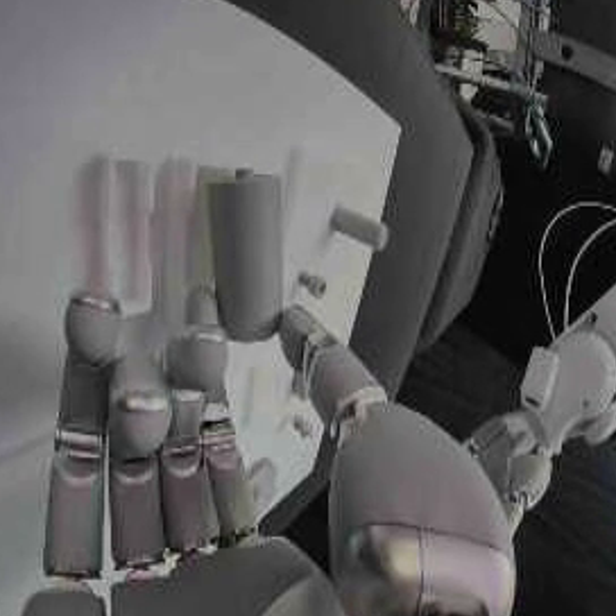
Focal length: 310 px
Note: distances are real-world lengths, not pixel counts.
distance between pixel (21, 309) and pixel (474, 415): 2.17 meters
pixel (474, 415) distance to camera: 1.81 meters
pixel (340, 218) z distance from camera: 0.24 meters
pixel (21, 309) vs pixel (533, 476) farther: pixel (533, 476)
line length pixel (533, 476) to pixel (447, 279): 0.76 meters
depth order pixel (41, 580) vs pixel (447, 279) - farther: pixel (447, 279)
Euclidean distance pixel (340, 218) to pixel (41, 580): 0.30 meters
pixel (420, 236) z distance from camera: 0.48 meters
